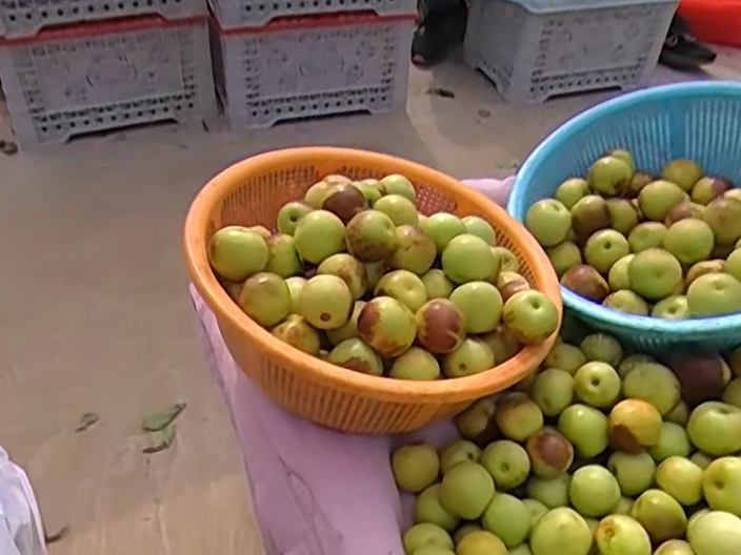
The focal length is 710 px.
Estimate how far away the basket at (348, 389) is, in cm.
50.2
